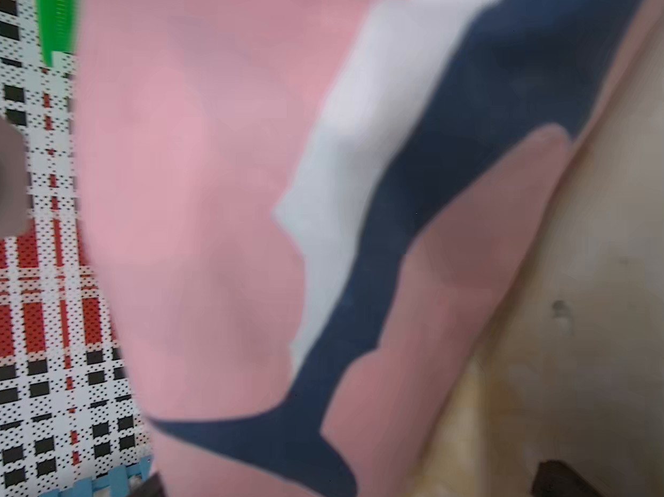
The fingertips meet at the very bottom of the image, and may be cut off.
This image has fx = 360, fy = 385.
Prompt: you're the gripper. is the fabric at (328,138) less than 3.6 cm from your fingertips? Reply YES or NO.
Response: NO

